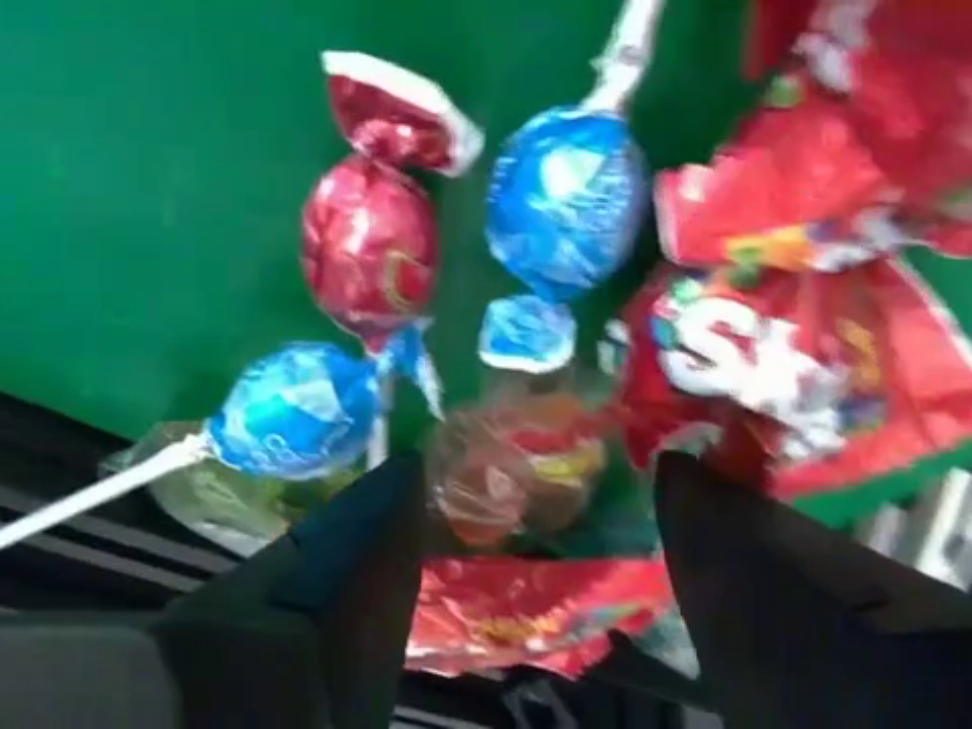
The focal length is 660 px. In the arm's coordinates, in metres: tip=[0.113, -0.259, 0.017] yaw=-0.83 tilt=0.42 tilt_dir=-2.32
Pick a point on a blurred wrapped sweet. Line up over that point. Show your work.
Blurred wrapped sweet: pixel (511, 464)
Spot straight below the gripper: (547, 459)
Offset right in the image ≈ -0.006 m
Offset up in the image ≈ -0.002 m
Image right, in the arm's axes = (cos(yaw), sin(yaw)) = (cos(-0.83), sin(-0.83)) = (0.675, -0.738)
Image up, in the arm's axes = (-sin(yaw), cos(yaw)) = (0.738, 0.675)
Move = offset right * image right + offset up * image up = -0.006 * (0.675, -0.738) + (-0.002) * (0.738, 0.675) = (-0.006, 0.003) m
Goal = tip + move = (0.113, -0.259) + (-0.006, 0.003) = (0.107, -0.256) m
Length of the move = sqrt((-0.006)^2 + 0.003^2) = 0.007 m
Lined up before the move (within 0.02 m)? 0.007 < 0.02, so yes
